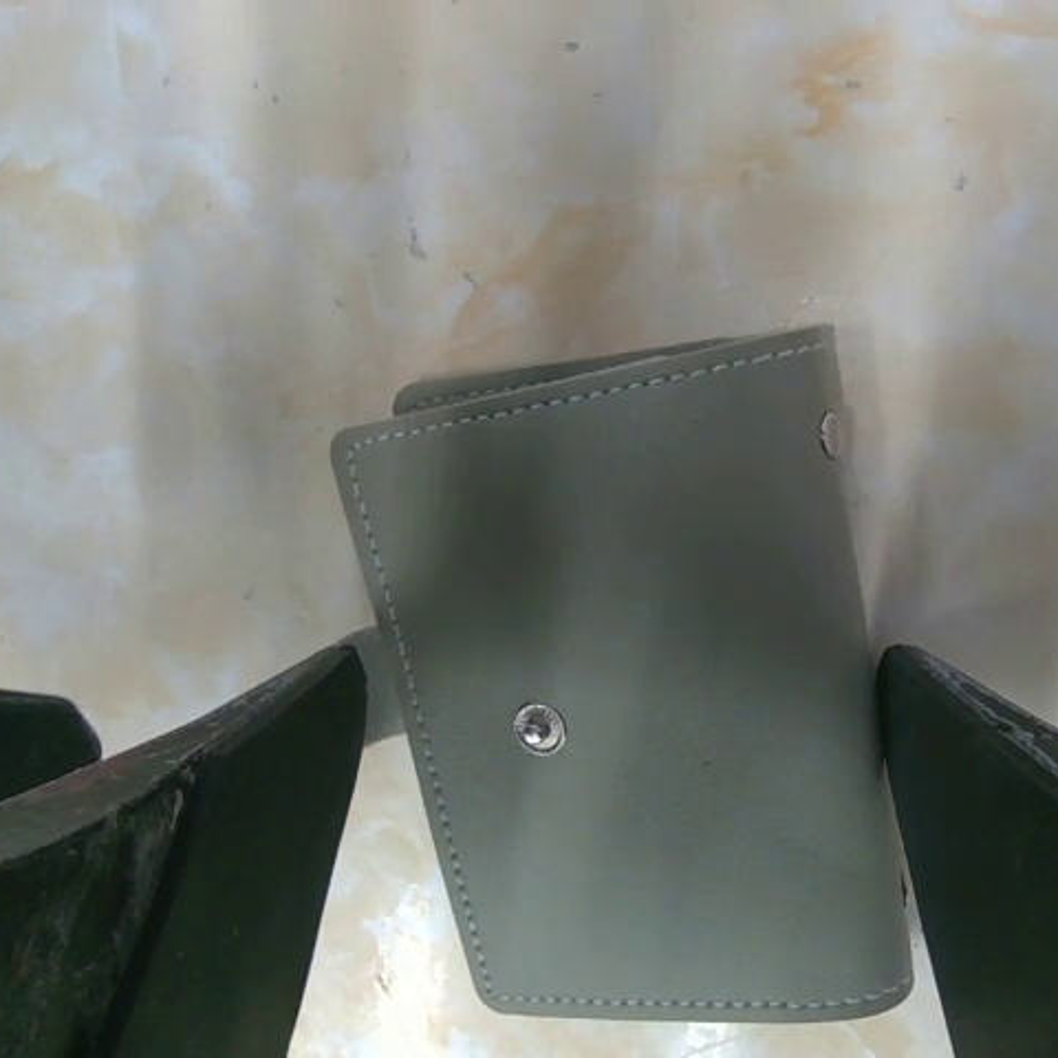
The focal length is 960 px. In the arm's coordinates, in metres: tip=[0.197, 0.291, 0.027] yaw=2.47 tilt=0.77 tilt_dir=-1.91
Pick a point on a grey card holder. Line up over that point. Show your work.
Grey card holder: at (638, 664)
Where the gripper would land: (621, 666)
Gap right in the picture ≈ 0.004 m
Gap up in the picture ≈ 0.002 m
Picture right, in the arm's axes = (cos(yaw), sin(yaw)) = (cos(2.47), sin(2.47)) = (-0.783, 0.622)
Picture up, in the arm's axes = (-sin(yaw), cos(yaw)) = (-0.622, -0.783)
Move = gap right * picture right + gap up * picture up = 0.004 * (-0.783, 0.622) + 0.002 * (-0.622, -0.783) = (-0.004, 0.001) m
Target = tip + move = (0.197, 0.291) + (-0.004, 0.001) = (0.193, 0.292) m
Length of the move = sqrt((-0.004)^2 + 0.001^2) = 0.004 m
Lined up before the move (within 0.02 m)? 0.004 < 0.02, so yes
